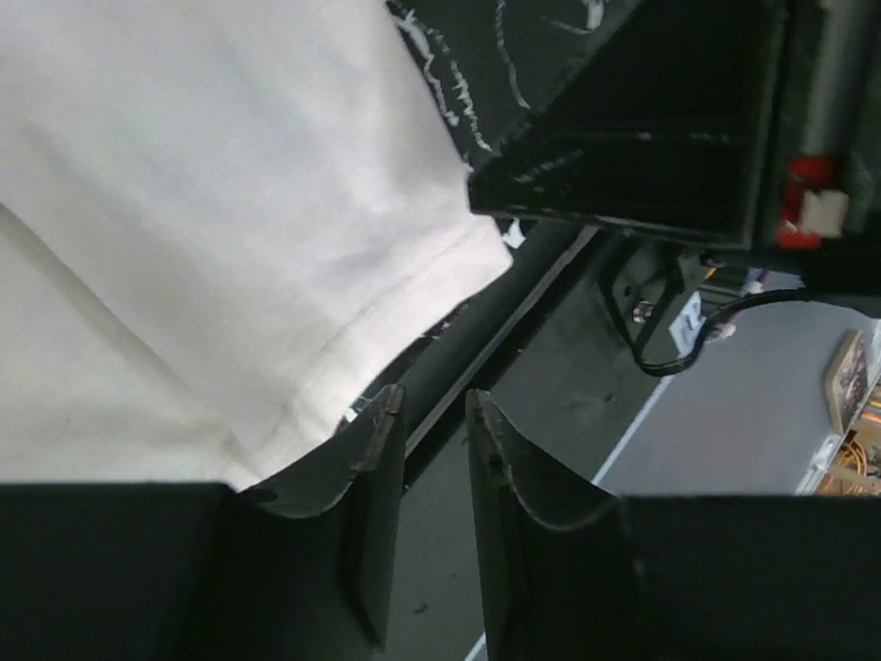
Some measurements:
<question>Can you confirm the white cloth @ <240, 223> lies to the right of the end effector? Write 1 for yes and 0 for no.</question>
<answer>0</answer>
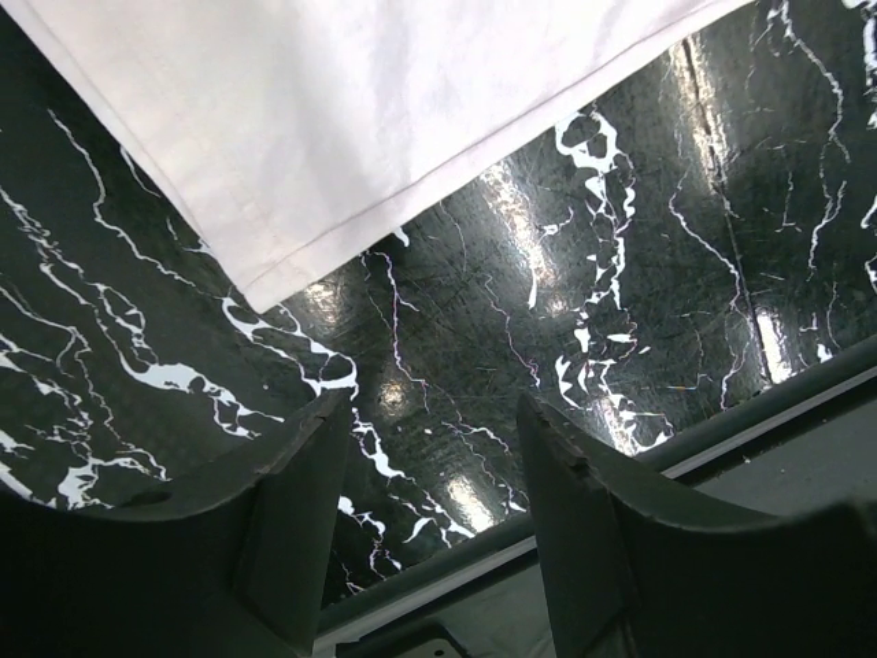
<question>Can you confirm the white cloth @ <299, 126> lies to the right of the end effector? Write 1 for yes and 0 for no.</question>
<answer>0</answer>
